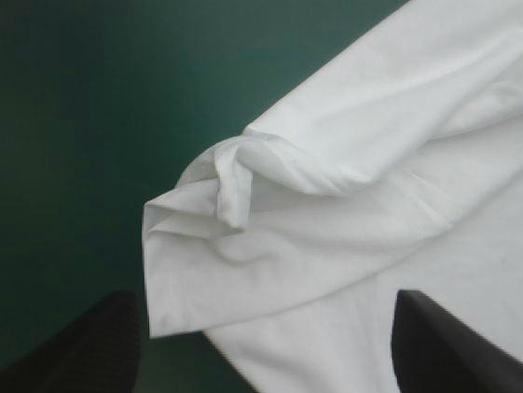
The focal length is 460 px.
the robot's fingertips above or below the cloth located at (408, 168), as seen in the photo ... Below
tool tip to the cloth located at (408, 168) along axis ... 18.3 cm
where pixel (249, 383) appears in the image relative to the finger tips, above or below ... Below
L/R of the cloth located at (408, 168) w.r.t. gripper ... Right
